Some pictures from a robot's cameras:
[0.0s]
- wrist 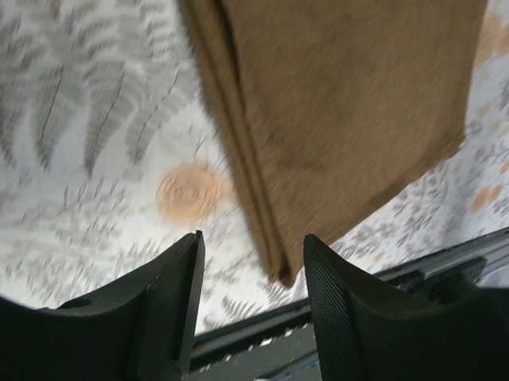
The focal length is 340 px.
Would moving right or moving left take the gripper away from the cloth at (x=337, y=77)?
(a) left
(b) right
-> (a)
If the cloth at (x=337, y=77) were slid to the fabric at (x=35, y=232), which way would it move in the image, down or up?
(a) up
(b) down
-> (b)
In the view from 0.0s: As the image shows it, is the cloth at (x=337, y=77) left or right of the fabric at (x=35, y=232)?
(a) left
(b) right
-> (b)
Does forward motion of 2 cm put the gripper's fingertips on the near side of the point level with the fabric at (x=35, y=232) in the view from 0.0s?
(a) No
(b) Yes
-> (a)
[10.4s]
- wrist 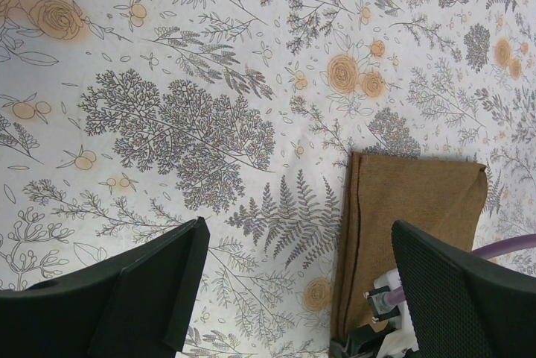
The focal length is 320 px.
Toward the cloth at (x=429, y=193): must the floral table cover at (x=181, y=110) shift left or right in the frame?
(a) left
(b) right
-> (b)
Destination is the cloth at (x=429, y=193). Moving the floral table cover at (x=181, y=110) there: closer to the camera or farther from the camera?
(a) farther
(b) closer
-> (a)
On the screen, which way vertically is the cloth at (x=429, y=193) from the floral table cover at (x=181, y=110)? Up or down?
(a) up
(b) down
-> (b)
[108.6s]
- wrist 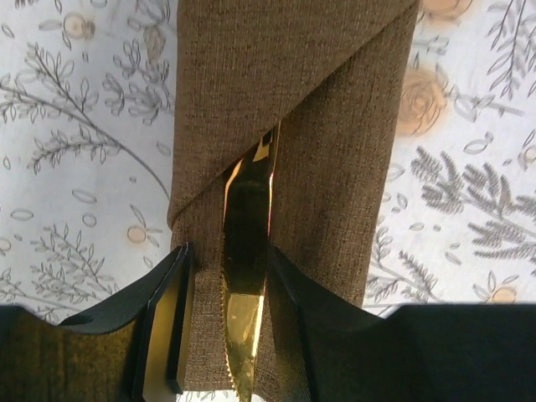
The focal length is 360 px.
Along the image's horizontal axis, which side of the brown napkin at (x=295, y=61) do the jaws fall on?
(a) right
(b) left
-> (b)
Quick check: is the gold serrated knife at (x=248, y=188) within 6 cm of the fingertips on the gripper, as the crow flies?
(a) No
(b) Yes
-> (b)
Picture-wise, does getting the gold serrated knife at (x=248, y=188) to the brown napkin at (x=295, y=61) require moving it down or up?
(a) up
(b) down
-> (a)
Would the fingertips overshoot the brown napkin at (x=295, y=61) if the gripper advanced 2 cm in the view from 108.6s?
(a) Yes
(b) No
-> (b)
